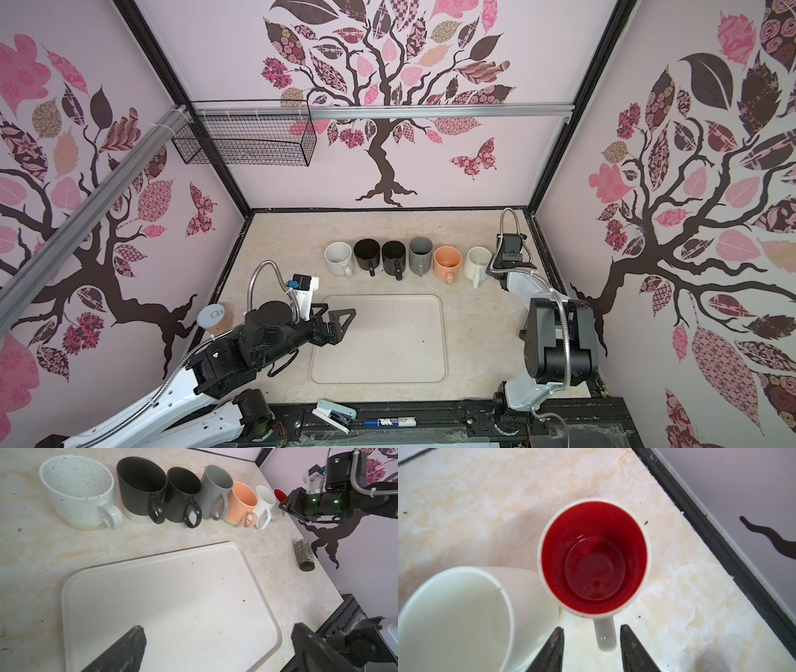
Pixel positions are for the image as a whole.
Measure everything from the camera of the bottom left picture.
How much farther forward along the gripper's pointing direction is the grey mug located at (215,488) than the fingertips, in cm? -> Approximately 32.8 centimeters.
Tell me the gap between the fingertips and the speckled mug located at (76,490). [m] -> Approximately 0.374 meters.
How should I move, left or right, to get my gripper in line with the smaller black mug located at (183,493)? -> Left.
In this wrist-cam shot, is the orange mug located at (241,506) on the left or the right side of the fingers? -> Right.
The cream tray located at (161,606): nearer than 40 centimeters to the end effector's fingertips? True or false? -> True.
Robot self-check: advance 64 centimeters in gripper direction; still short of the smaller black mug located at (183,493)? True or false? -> False.
